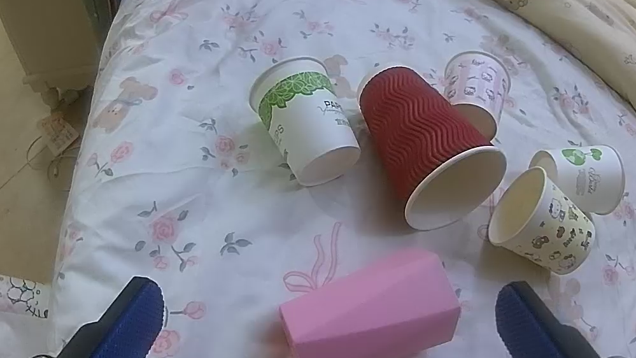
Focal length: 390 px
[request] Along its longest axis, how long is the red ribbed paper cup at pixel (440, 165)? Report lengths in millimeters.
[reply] 133 mm.
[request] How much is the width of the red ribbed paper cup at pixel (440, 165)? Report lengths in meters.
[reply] 0.071 m.
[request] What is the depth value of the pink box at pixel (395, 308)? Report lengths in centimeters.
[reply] 20.2 cm.
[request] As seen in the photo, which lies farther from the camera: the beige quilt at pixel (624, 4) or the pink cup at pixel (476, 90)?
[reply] The beige quilt.
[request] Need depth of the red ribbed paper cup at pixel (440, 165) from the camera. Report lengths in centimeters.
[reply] 24.5 cm.
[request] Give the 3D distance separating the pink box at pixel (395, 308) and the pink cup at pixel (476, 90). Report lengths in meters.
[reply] 0.209 m.
